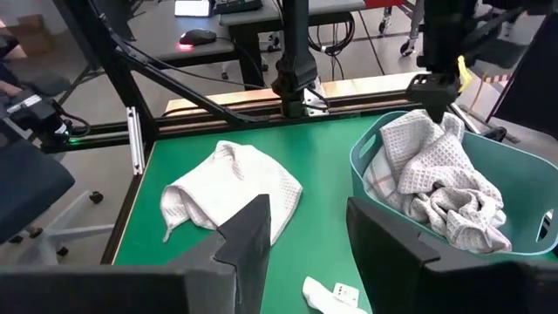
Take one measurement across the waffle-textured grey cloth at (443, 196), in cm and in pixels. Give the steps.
Physical span ~ 22.1 cm
Opposite edges: (400, 116), (472, 250)
Span in the image = sqrt((472 - 400)**2 + (250 - 116)**2) = 152 px
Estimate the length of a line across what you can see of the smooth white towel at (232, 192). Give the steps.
Physical span ~ 27.6 cm
Opposite edges: (164, 190), (300, 194)
Span in the image = sqrt((300 - 164)**2 + (194 - 190)**2) = 136 px
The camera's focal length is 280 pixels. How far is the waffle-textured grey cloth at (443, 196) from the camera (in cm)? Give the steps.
Distance = focal length * physical span / span in the image = 280 * 22.1 / 152 = 40.7 cm
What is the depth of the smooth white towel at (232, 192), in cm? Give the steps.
Distance = focal length * physical span / span in the image = 280 * 27.6 / 136 = 56.8 cm
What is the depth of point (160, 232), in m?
0.530
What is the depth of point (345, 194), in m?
0.554
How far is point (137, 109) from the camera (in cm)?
64.6
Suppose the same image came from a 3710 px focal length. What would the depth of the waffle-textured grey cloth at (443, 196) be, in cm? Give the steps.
Distance = focal length * physical span / span in the image = 3710 * 22.1 / 152 = 539.4 cm
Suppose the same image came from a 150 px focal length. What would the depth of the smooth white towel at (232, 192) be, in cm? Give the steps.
Distance = focal length * physical span / span in the image = 150 * 27.6 / 136 = 30.4 cm
